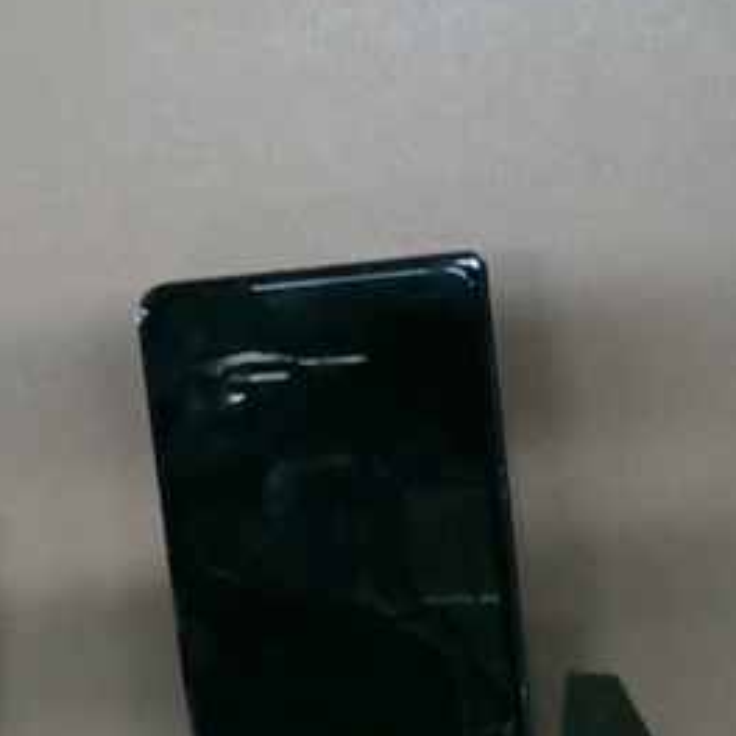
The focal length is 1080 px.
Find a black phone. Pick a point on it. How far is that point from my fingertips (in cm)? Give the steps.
Where the fingertips would meet: pixel (247, 696), depth ≈ 16.4 cm
Black phone: pixel (327, 441), depth ≈ 21.3 cm
Ahead = object depth - fingertip depth = 21.3 - 16.4 = 4.9 cm
Right of the fingertips ≈ 1.3 cm
Down from the fingertips ≈ -3.2 cm
Distance = √(ahead² + right² + down²) = √(4.9² + 1.3² + (-3.2)²) = 6.0 cm
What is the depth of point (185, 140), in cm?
22.5
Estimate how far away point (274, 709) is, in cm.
22.0
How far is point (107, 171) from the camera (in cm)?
22.7
